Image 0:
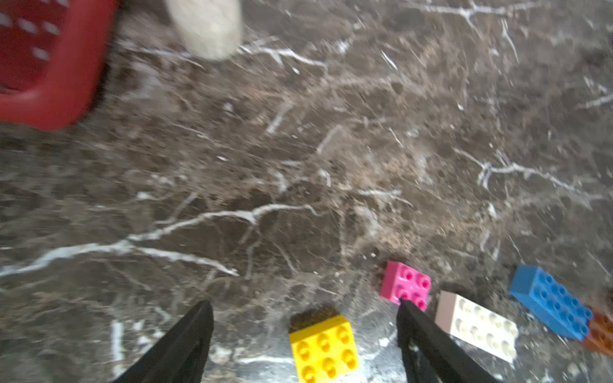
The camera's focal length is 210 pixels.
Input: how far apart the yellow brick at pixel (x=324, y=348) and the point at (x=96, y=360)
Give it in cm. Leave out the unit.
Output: 16.4
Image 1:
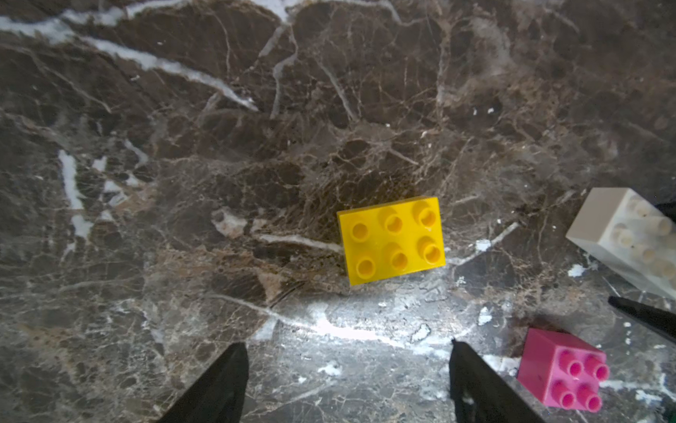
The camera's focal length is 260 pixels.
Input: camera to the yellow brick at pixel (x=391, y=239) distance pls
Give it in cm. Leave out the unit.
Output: 12.0
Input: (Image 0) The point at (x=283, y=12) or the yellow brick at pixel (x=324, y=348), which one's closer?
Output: yellow brick at pixel (x=324, y=348)
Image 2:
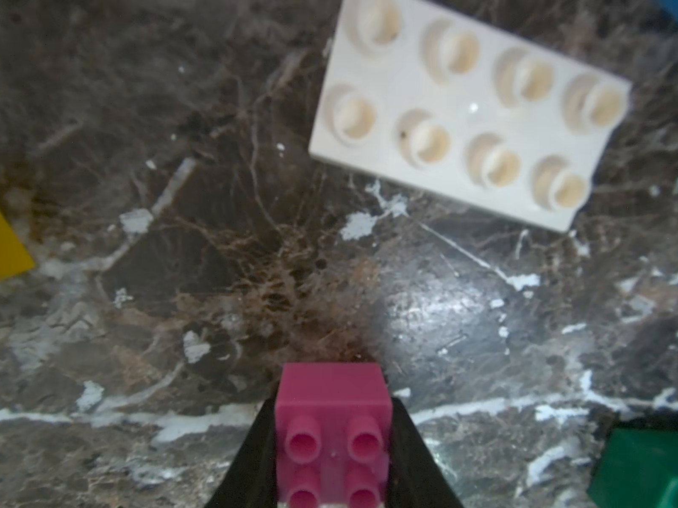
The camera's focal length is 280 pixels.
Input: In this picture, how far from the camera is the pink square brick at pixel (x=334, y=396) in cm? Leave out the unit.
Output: 7.7
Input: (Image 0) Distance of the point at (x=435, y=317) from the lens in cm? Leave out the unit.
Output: 20.5
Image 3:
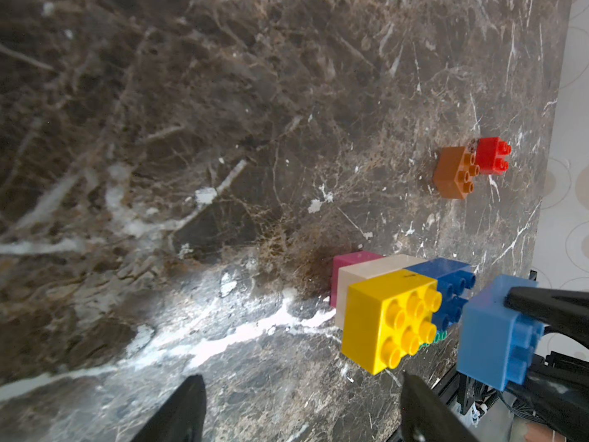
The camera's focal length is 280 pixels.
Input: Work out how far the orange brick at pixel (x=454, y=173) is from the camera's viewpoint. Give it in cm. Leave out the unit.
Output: 23.3
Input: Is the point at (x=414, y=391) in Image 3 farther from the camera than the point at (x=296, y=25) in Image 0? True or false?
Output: false
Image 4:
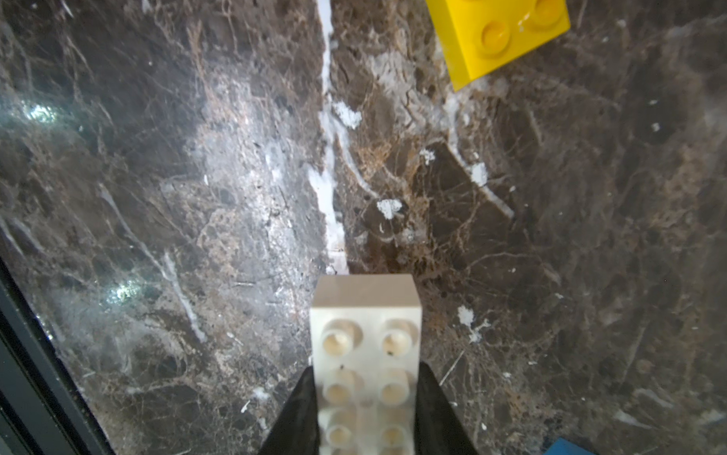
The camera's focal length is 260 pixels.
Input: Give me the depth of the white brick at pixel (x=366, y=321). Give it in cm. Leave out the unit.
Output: 7.5
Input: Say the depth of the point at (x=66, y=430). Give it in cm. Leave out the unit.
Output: 15.6
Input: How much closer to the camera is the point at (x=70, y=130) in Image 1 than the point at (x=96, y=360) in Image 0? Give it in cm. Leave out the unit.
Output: 2.7
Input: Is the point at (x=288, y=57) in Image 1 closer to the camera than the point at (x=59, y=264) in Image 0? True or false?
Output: true
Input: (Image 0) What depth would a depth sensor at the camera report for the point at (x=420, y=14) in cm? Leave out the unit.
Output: 29.0
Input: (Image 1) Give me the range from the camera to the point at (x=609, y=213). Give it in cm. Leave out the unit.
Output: 13.2
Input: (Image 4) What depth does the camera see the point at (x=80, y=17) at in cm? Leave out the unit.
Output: 10.2
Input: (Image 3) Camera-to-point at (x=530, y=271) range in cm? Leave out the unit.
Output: 57.5
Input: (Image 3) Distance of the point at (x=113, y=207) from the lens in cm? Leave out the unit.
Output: 10.0
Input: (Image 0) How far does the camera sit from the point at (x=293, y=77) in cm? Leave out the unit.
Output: 23.3
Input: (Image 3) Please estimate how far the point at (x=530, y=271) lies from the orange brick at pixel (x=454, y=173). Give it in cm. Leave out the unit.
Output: 52.0
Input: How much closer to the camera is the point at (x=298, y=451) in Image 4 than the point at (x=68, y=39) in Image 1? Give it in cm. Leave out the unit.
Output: 5.8
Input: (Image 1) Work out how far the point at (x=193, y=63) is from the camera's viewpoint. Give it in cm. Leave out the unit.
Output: 12.7
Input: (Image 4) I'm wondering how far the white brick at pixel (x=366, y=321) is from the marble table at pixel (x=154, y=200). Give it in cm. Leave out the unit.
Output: 11.1
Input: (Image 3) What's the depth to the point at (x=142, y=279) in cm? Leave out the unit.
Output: 10.8
